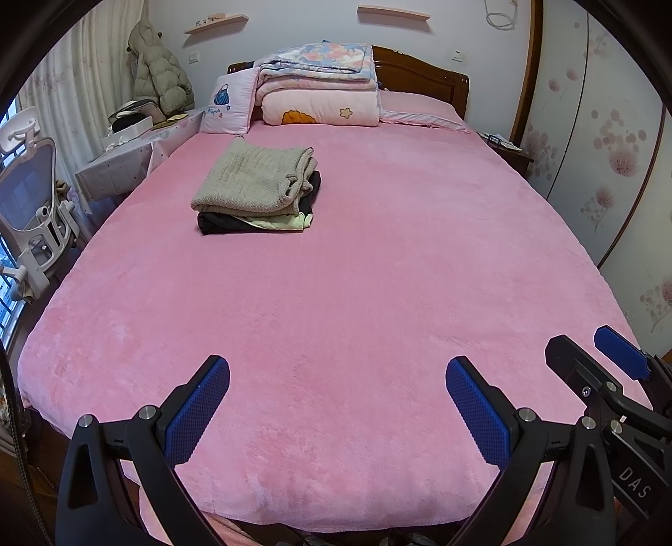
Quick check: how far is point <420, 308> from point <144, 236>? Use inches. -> About 26.4 inches.
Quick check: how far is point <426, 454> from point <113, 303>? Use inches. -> About 23.9 inches.
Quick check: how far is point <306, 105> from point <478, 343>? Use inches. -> About 50.9 inches.
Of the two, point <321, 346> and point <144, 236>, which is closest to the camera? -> Point <321, 346>.
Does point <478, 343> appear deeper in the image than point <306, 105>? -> No.
